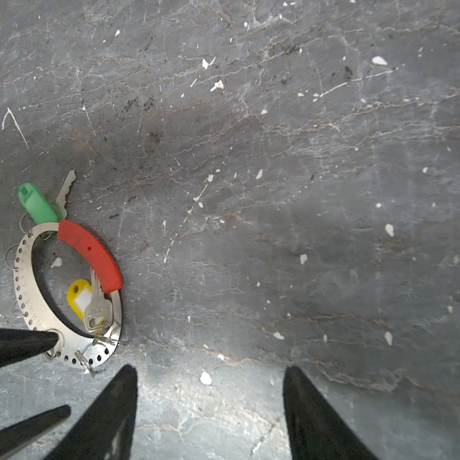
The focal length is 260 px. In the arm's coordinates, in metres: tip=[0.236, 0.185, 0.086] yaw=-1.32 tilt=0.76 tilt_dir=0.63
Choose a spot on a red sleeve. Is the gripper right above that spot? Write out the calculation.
Red sleeve: pixel (92, 254)
Where the gripper would land: (249, 340)
Gap right in the picture ~ -0.125 m
Gap up in the picture ~ 0.058 m
Picture right, in the arm's axes = (cos(yaw), sin(yaw)) = (cos(-1.32), sin(-1.32)) = (0.248, -0.969)
Picture up, in the arm's axes = (-sin(yaw), cos(yaw)) = (0.969, 0.248)
Move = gap right * picture right + gap up * picture up = -0.125 * (0.248, -0.969) + 0.058 * (0.969, 0.248) = (0.025, 0.136) m
New position = tip + move = (0.236, 0.185) + (0.025, 0.136) = (0.261, 0.321) m
Length of the move = sqrt(0.025**2 + 0.136**2) = 0.138 m
Lined up (within 0.02 m)? 0.138 >= 0.02, so no
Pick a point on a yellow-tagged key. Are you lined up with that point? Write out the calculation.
Yellow-tagged key: pixel (79, 299)
Where the gripper would land: (249, 340)
Gap right in the picture ~ -0.139 m
Gap up in the picture ~ 0.025 m
Picture right, in the arm's axes = (cos(yaw), sin(yaw)) = (cos(-1.32), sin(-1.32)) = (0.248, -0.969)
Picture up, in the arm's axes = (-sin(yaw), cos(yaw)) = (0.969, 0.248)
Move = gap right * picture right + gap up * picture up = -0.139 * (0.248, -0.969) + 0.025 * (0.969, 0.248) = (-0.010, 0.141) m
New position = tip + move = (0.236, 0.185) + (-0.010, 0.141) = (0.226, 0.326) m
Length of the move = sqrt((-0.010)**2 + 0.141**2) = 0.141 m
Lined up (within 0.02 m)? 0.141 >= 0.02, so no
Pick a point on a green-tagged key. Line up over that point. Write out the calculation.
Green-tagged key: pixel (38, 205)
Where the gripper would land: (249, 340)
Gap right in the picture ~ -0.183 m
Gap up in the picture ~ 0.101 m
Picture right, in the arm's axes = (cos(yaw), sin(yaw)) = (cos(-1.32), sin(-1.32)) = (0.248, -0.969)
Picture up, in the arm's axes = (-sin(yaw), cos(yaw)) = (0.969, 0.248)
Move = gap right * picture right + gap up * picture up = -0.183 * (0.248, -0.969) + 0.101 * (0.969, 0.248) = (0.052, 0.202) m
New position = tip + move = (0.236, 0.185) + (0.052, 0.202) = (0.288, 0.387) m
Length of the move = sqrt(0.052**2 + 0.202**2) = 0.209 m
Lined up already (within 0.02 m)? 0.209 >= 0.02, so no
